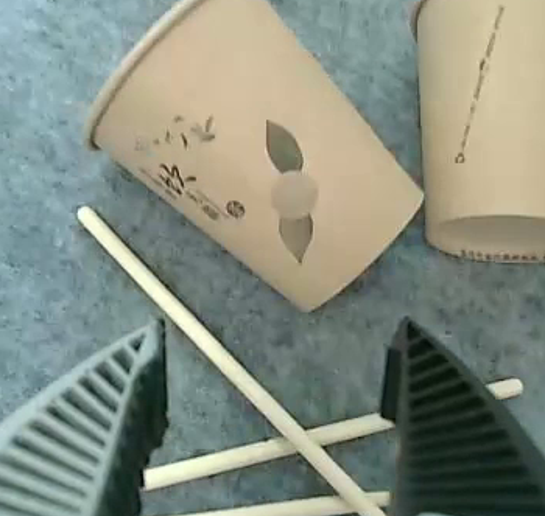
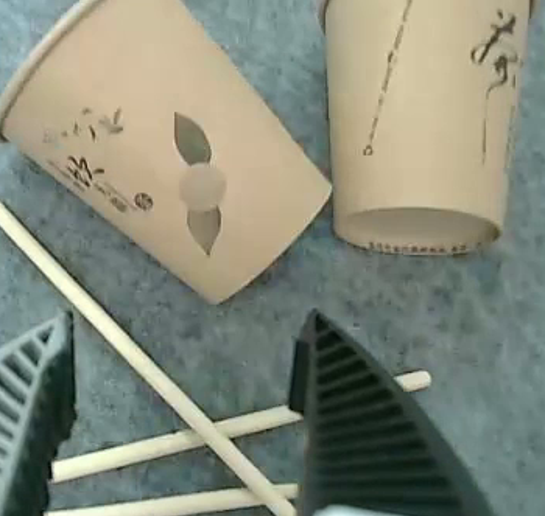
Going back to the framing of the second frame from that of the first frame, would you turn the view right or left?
Right
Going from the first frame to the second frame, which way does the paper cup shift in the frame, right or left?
Left
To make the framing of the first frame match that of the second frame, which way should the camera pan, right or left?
Right
